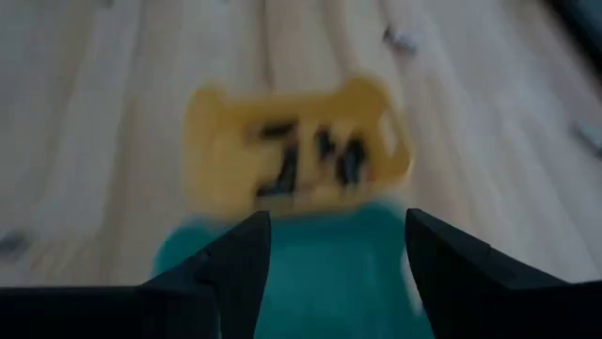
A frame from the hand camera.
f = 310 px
**I want to know how far the point at 544,102 is from the point at 342,272. Report lengths in cm.**
About 29.8 cm

**Does the point at 268,306 lie beyond 30 cm of the camera?**
No

**Camera distance of the point at 165,264, in cm?**
About 17.0 cm

**What distance is there between the point at 43,208 and the point at 165,264, in cm?**
About 13.3 cm

